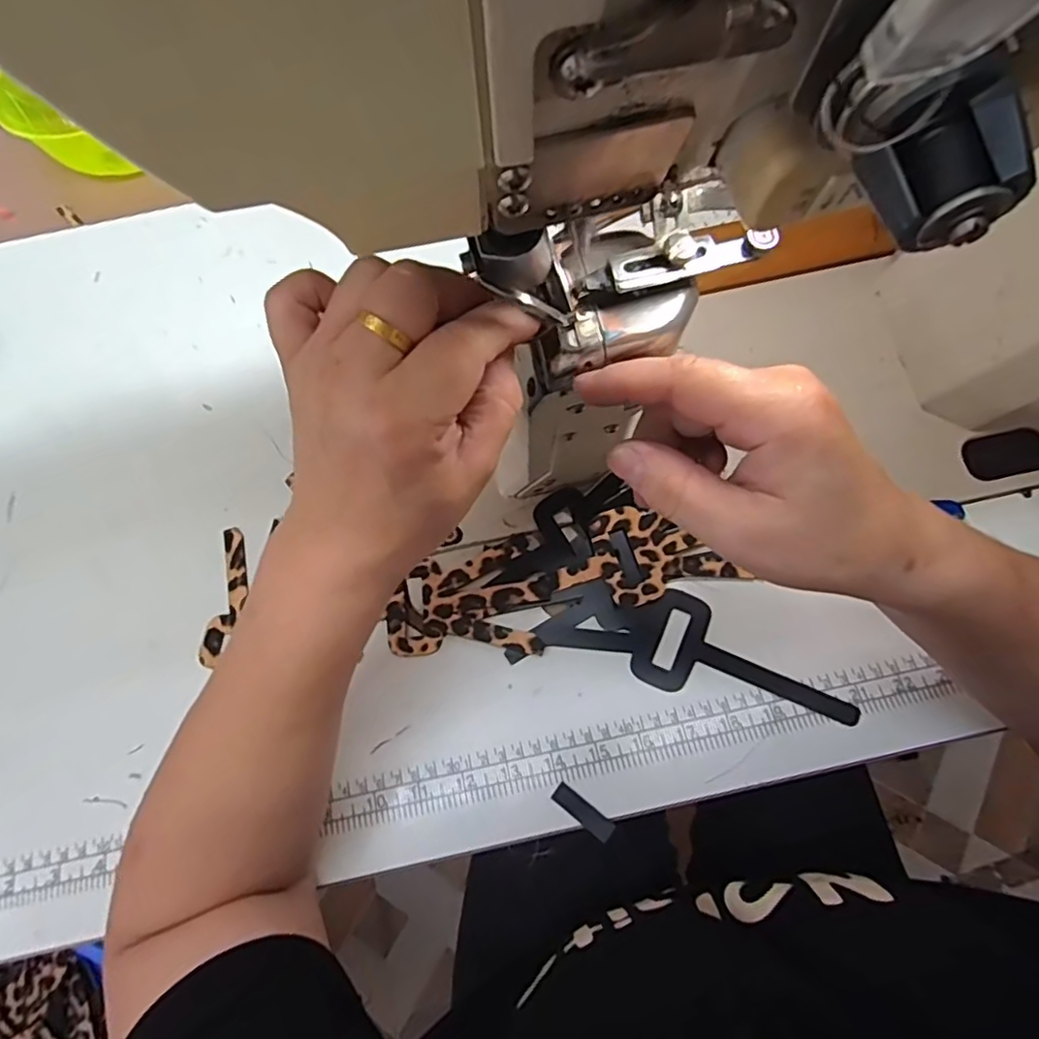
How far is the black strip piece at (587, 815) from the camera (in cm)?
33.7
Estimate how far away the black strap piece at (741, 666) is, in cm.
36.0
